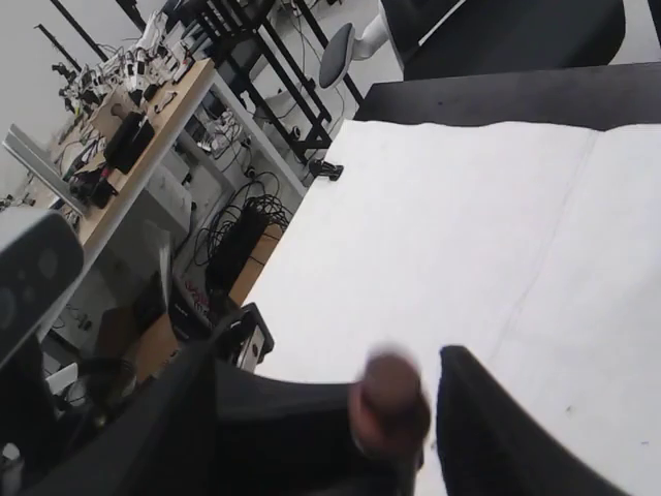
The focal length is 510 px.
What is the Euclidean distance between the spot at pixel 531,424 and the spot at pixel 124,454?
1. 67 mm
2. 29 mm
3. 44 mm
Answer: 1.
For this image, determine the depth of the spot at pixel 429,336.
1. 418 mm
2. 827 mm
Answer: 1.
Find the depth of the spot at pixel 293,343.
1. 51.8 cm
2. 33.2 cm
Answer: 1.
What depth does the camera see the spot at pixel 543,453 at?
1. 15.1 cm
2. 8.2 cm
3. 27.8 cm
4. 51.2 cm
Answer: 2.
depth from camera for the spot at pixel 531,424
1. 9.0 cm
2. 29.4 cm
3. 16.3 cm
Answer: 1.
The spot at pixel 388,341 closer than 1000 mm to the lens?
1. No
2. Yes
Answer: 2.
